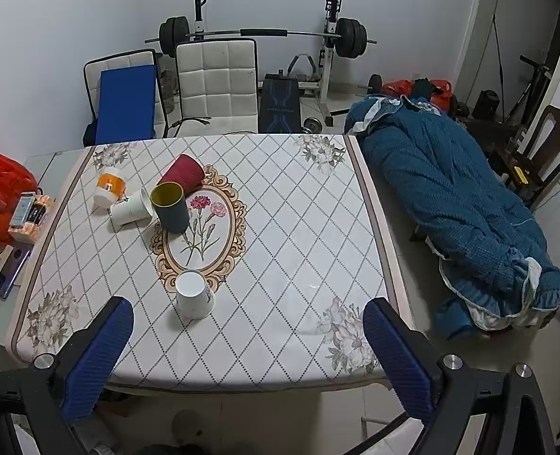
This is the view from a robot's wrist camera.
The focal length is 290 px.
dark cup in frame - yes
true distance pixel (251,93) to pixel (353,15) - 1460 millimeters
